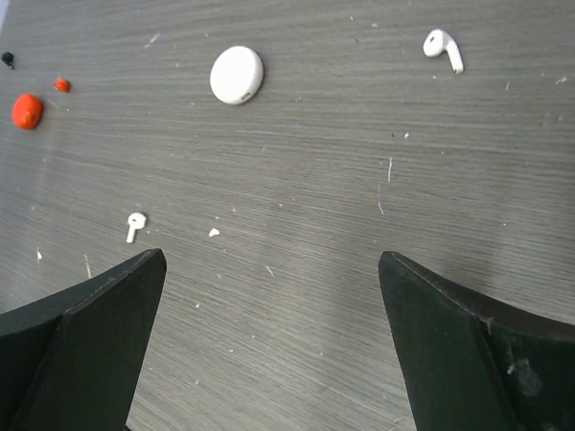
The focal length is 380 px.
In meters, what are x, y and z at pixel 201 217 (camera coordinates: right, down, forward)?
(-0.075, 0.002, 0.328)

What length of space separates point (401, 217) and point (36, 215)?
0.453 meters

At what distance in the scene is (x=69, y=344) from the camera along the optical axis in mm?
83

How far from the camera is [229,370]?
0.948 feet

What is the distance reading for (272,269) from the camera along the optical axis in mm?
285

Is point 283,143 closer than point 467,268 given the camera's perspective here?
No

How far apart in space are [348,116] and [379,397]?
189 millimetres

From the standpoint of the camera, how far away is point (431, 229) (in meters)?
0.234

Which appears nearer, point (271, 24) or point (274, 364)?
point (274, 364)

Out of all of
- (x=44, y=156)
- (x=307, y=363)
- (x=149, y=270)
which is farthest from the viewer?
(x=44, y=156)

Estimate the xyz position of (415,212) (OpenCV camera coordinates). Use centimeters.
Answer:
(8.1, -0.2, 24.0)

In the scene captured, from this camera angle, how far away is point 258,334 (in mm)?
282

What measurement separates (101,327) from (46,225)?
43.4cm

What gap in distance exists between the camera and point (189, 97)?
0.362 meters

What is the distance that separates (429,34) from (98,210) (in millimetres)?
358

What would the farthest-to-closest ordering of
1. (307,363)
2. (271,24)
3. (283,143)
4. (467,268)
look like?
(271,24) → (283,143) → (307,363) → (467,268)

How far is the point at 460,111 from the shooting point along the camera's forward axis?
236 millimetres

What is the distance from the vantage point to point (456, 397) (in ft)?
0.290

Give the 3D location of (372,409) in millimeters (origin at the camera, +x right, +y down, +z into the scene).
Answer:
(52, 120, 233)

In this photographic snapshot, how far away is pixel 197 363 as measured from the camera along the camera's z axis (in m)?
0.305

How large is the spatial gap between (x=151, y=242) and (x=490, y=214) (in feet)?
0.926

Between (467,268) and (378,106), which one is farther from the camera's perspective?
(378,106)

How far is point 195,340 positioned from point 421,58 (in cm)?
27.3
